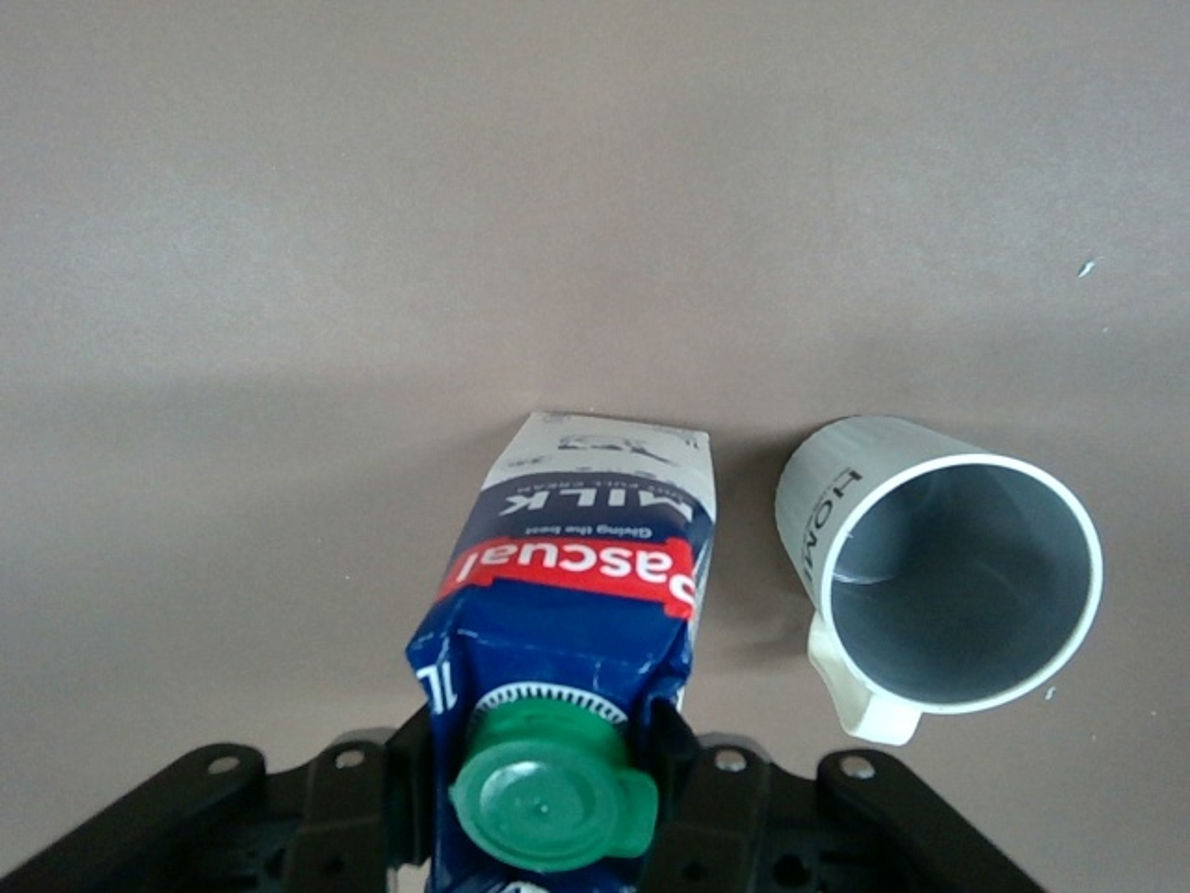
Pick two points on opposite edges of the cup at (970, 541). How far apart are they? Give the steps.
True size ≈ 8.1 cm
Edges: (814, 604), (1077, 500)
Size in pixels = √((1077 - 814)² + (604 - 500)²) = 283 px
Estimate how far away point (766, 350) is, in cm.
29.6
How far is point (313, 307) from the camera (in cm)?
30.3
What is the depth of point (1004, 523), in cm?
25.1
